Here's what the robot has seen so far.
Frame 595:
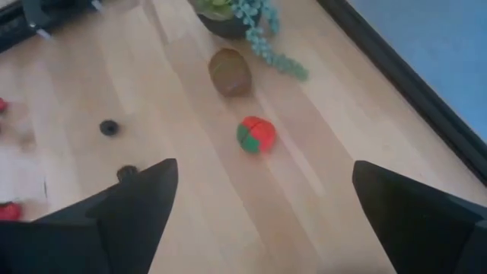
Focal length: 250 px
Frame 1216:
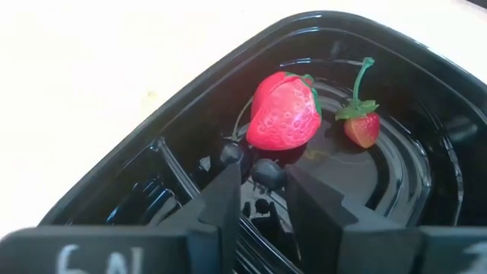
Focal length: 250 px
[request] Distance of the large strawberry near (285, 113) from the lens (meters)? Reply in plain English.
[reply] The camera sees the large strawberry near (285, 113) at a depth of 0.130 m.
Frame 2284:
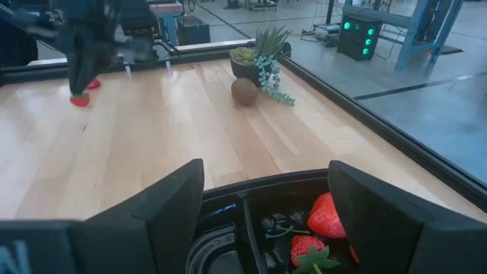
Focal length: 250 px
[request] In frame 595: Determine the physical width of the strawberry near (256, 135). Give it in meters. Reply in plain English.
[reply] The strawberry near (256, 135) is roughly 0.047 m across.
